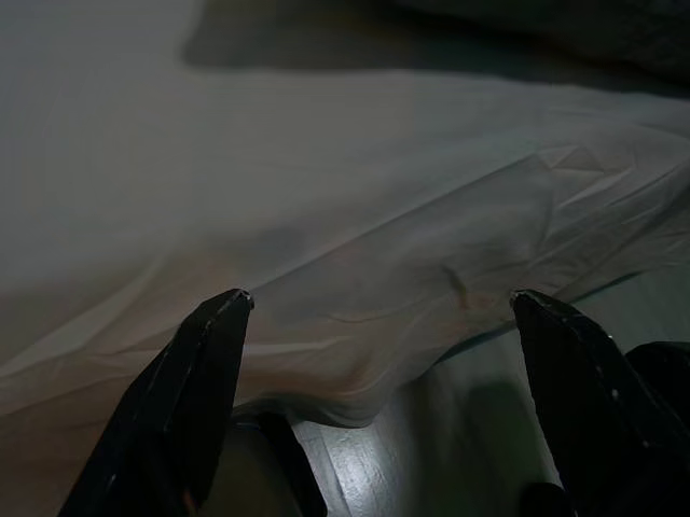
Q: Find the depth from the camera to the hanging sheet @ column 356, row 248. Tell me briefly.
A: About 18.3 cm from the camera.
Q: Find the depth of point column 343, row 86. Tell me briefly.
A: About 18.2 cm from the camera.
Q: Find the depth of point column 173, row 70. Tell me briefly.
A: About 16.0 cm from the camera.
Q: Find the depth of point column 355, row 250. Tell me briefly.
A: About 18.4 cm from the camera.
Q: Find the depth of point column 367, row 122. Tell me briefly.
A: About 18.2 cm from the camera.
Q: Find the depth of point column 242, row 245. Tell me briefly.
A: About 15.4 cm from the camera.
